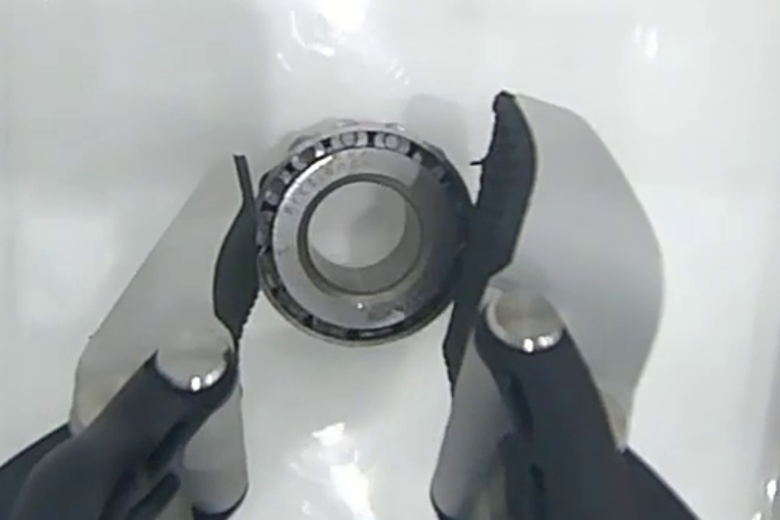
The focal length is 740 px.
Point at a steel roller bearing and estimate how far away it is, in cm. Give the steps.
Position in the image: (361, 245)
Endpoints: (364, 123), (364, 342)
Size in the image = 342 - 123 = 219 px
True size: about 3.7 cm
Depth = focal length * true size / size in the image = 740 * 3.7 / 219 = 12.5 cm
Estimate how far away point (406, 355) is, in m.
0.147
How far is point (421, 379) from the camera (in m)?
0.148
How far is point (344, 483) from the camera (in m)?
0.150
